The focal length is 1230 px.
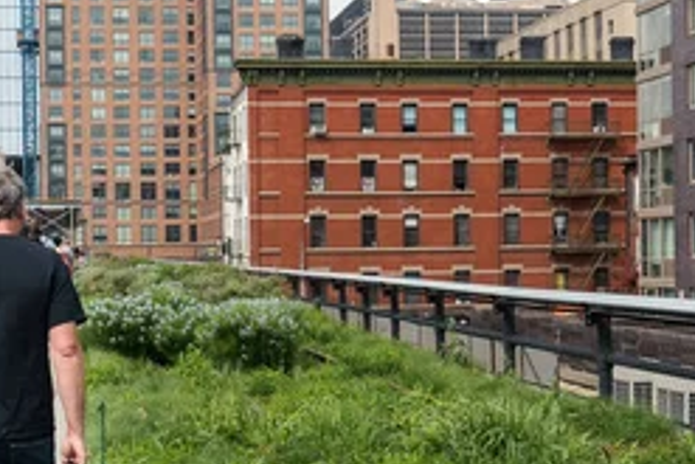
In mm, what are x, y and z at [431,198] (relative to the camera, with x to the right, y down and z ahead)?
(4693, -1933, 70891)

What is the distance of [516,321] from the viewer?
13058 millimetres

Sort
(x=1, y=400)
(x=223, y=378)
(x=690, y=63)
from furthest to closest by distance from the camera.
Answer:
(x=690, y=63), (x=223, y=378), (x=1, y=400)

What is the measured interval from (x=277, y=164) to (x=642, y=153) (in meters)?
23.6

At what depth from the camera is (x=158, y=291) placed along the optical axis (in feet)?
58.3

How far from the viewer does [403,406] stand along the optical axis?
10.0m

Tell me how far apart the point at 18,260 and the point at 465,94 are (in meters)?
67.1

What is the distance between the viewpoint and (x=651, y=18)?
5039 cm

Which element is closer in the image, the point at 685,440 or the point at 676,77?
the point at 685,440

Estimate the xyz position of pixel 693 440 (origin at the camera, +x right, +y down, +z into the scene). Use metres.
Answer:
(2.31, 1.40, 8.70)

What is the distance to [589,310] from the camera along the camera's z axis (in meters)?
10.7

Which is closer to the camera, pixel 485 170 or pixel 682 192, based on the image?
pixel 682 192

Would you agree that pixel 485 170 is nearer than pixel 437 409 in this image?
No

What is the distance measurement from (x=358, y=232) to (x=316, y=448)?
61.7 m

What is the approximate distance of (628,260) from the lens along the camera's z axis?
243 ft

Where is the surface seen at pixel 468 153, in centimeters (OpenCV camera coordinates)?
(677, -450, 7126)

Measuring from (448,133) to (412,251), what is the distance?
7063mm

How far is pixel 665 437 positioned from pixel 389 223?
61046mm

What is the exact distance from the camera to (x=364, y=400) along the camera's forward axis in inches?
410

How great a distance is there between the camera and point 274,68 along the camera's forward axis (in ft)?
221

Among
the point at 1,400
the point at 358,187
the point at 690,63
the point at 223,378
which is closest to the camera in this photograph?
the point at 1,400

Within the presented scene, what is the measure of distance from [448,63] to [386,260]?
11.5 m

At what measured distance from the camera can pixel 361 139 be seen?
6980 centimetres
